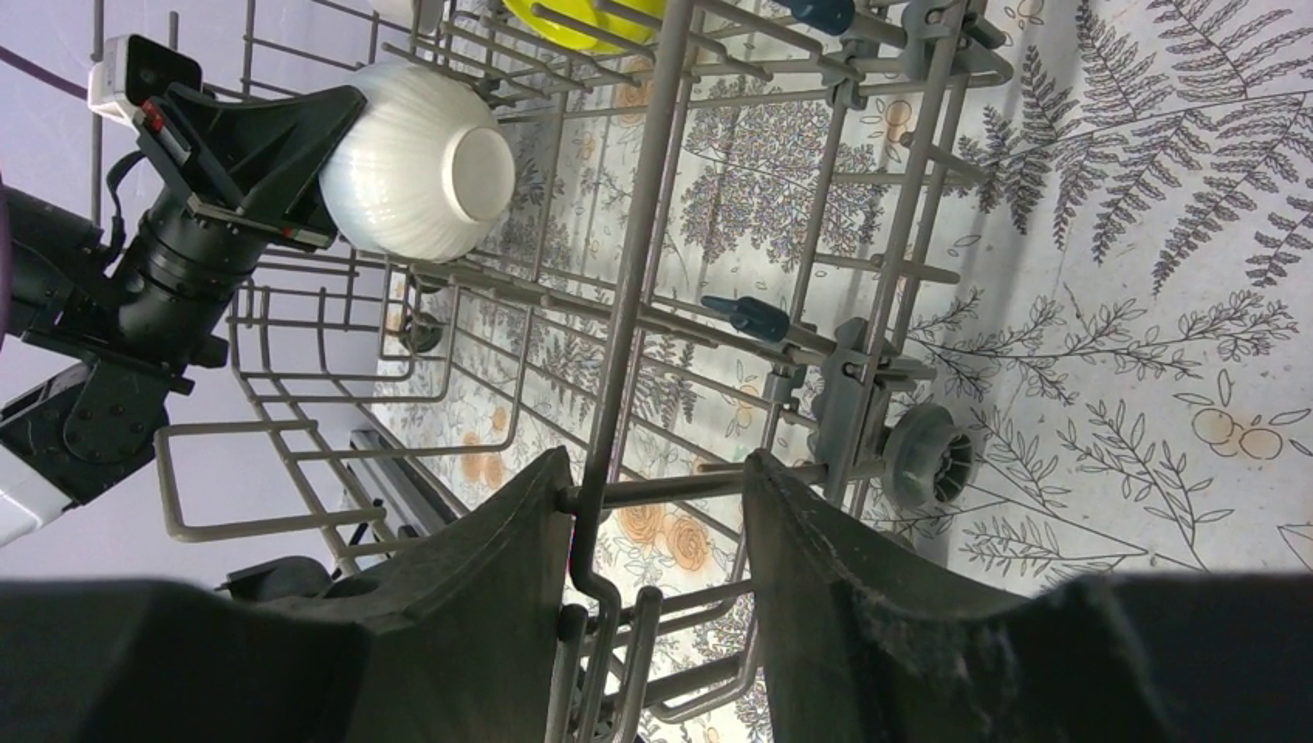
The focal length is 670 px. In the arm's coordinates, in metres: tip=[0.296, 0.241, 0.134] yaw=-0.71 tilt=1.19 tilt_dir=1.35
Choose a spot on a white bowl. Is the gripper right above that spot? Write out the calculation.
White bowl: at (417, 177)
Where the gripper would land: (826, 455)
Offset right in the picture ~ -0.230 m
Offset up in the picture ~ 0.143 m
Picture right, in the arm's axes = (cos(yaw), sin(yaw)) = (cos(-0.71), sin(-0.71)) = (0.758, -0.652)
Picture up, in the arm's axes = (-sin(yaw), cos(yaw)) = (0.652, 0.758)
Move = offset right * picture right + offset up * picture up = -0.230 * (0.758, -0.652) + 0.143 * (0.652, 0.758) = (-0.081, 0.258) m
New position = tip + move = (0.296, 0.241) + (-0.081, 0.258) = (0.215, 0.499) m
Length of the move = sqrt((-0.081)**2 + 0.258**2) = 0.270 m
Lined up (within 0.02 m)? 0.270 >= 0.02, so no
